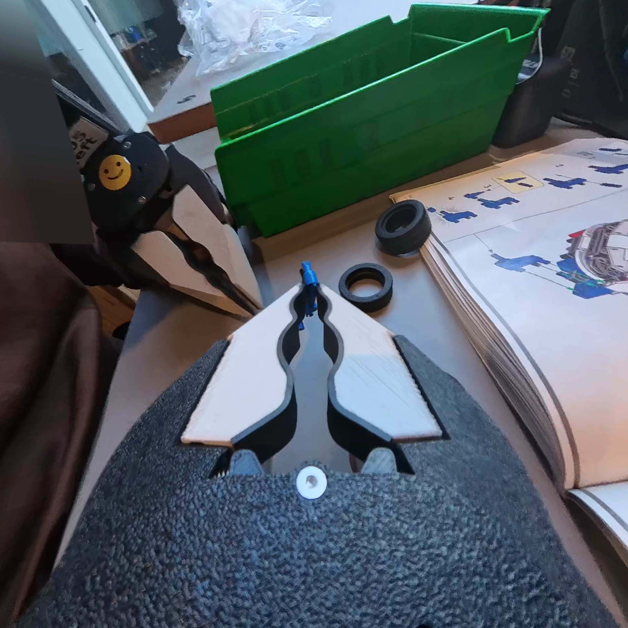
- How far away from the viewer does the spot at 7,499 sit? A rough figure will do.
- 17 centimeters
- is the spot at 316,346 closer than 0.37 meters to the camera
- yes
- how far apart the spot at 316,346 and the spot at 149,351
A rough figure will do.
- 16 centimeters
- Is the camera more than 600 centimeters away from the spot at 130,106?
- no
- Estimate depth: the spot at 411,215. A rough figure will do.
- 23 centimeters
